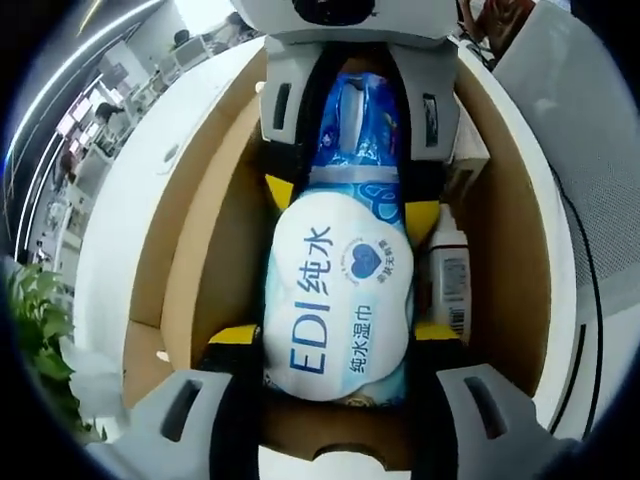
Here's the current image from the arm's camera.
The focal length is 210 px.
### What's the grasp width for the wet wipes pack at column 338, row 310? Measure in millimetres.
It measures about 71mm.

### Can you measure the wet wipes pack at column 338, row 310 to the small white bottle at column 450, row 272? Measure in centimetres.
The distance is about 7.6cm.

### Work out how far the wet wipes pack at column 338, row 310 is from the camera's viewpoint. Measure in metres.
The depth is 0.095m.

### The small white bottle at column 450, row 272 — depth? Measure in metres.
0.116m.

